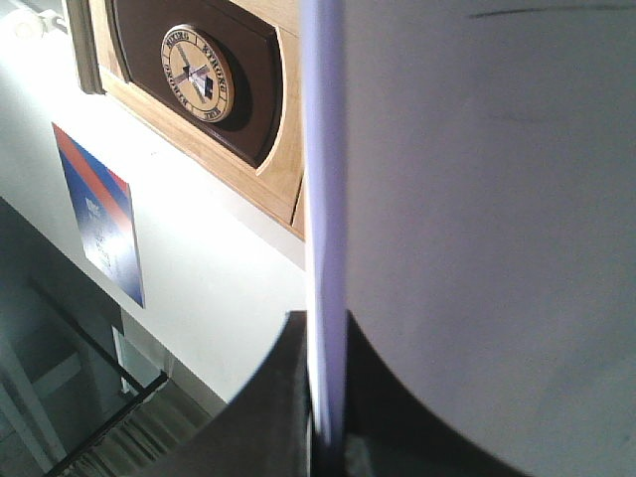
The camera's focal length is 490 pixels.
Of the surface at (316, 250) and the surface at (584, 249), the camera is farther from the surface at (584, 249).
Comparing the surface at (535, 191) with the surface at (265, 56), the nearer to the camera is the surface at (535, 191).
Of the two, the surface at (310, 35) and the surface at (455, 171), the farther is the surface at (455, 171).
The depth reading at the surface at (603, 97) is 24.9 cm.
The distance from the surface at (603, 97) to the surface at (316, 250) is 23.1 cm.
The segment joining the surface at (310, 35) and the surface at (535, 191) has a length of 21.4 cm.
